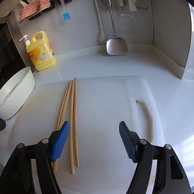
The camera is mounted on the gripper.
In this photo, of the white basin seen at (18, 97) and the yellow detergent jug seen at (42, 52), the one closer to the camera is the white basin.
From where the picture was taken, pixel (147, 154) is about 5 cm away.
Seen from the camera, of the steel spatula seen at (116, 44) and the white cutting board seen at (103, 104) the further one is the steel spatula.
Between pixel (102, 57) and pixel (129, 127), the one lying at greater depth is pixel (102, 57).
Pixel (129, 127) and the white basin seen at (18, 97) are 34 cm apart.
Depth-wise, pixel (70, 42) exceeds pixel (112, 78) by 17 cm.
From where the picture was taken, pixel (68, 165) is about 11 cm away.
